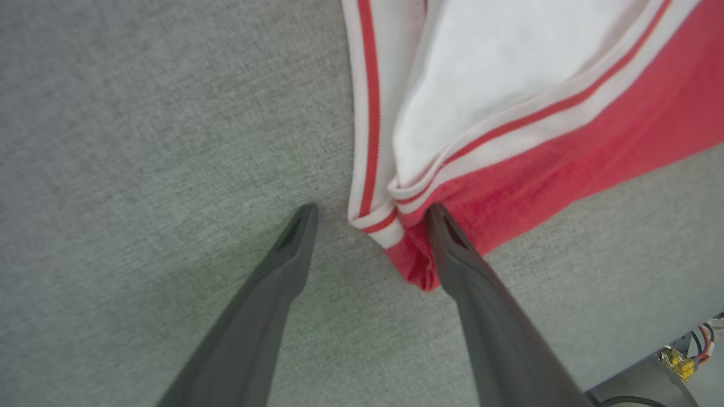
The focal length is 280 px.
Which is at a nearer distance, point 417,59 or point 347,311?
point 417,59

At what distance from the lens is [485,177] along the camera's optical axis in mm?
95

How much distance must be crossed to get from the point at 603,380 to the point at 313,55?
0.721ft

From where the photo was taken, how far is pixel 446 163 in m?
0.091

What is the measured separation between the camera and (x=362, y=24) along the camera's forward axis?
78 mm

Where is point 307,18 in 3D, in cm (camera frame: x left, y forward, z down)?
(1.5, 7.7, -5.0)

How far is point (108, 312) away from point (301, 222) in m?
0.080

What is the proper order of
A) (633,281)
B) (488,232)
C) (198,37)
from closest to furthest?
(198,37) → (488,232) → (633,281)

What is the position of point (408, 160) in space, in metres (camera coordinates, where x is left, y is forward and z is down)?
(-0.015, 0.089, -0.011)

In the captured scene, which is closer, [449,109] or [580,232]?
[449,109]

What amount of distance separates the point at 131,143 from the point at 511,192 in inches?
4.87

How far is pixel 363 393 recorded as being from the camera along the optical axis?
0.122m

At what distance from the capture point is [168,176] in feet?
0.274

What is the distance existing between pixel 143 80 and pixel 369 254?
88mm

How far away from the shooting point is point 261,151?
0.085 metres

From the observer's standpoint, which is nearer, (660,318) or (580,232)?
(580,232)

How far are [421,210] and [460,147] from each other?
0.080 feet

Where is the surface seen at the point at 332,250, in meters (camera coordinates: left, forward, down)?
(0.010, 0.097, 0.020)

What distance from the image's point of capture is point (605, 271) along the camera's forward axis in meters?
0.120

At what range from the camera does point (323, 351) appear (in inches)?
4.34

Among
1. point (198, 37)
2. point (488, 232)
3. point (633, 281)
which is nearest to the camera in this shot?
point (198, 37)

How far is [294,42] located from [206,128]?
3.6cm

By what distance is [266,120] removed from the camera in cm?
8.3
